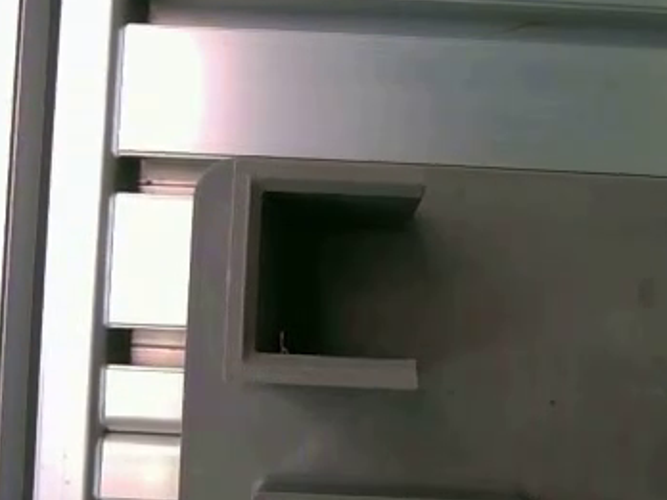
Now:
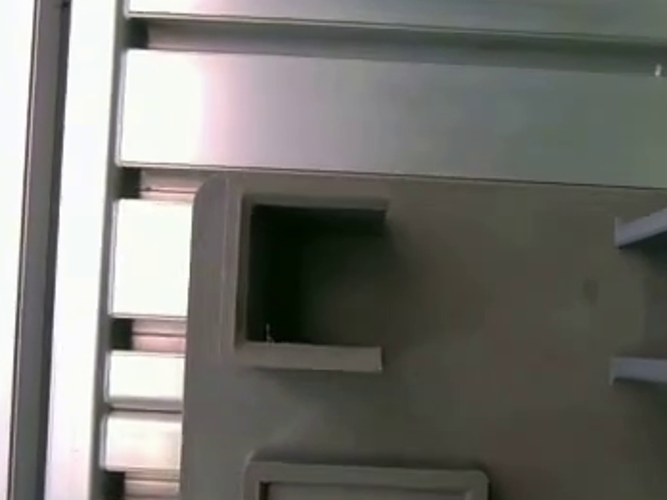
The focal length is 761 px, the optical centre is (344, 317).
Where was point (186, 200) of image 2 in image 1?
[189, 193]
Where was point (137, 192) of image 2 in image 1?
[136, 186]
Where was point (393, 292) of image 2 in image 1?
[425, 296]
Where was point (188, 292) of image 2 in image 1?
[189, 296]
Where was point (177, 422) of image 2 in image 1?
[178, 446]
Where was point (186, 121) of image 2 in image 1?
[189, 104]
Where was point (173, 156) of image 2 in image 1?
[175, 143]
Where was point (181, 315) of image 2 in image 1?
[182, 323]
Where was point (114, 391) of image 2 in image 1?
[110, 412]
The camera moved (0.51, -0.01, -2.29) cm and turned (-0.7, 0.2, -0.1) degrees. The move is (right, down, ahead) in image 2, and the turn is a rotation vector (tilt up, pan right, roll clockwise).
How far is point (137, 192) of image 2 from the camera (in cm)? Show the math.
Same point in image 1: (136, 186)
Lens distortion: small
With the camera's turn undone = (136, 186) rotated by (0.7, -0.2, 0.1) degrees = (133, 176)
Parallax in y = 176 - 192 = -16 px
Pixels from centre = 176 - 317 = -141 px
Depth = (focal length * move down - pixels from centre * move ahead) / parallax = (761 * (-0.01) - (-141) * (-2.29)) / (-16) = (-7.61 - 322.89) / (-16) = -330.5 / (-16) = 20.7 cm
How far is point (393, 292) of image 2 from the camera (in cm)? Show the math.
Same point in image 1: (425, 296)
Lens distortion: small
With the camera's turn undone = (425, 296) rotated by (0.7, -0.2, 0.1) degrees = (422, 287)
Parallax in x = 422 - 393 = 29 px
Pixels from centre = 422 - 344 = 78 px
Depth = (focal length * move right - pixels from centre * move ahead) / parallax = (761 * 0.51 - 78 * (-2.29)) / 29 = (388.11 - (-178.62)) / 29 = 566.73 / 29 = 19.5 cm
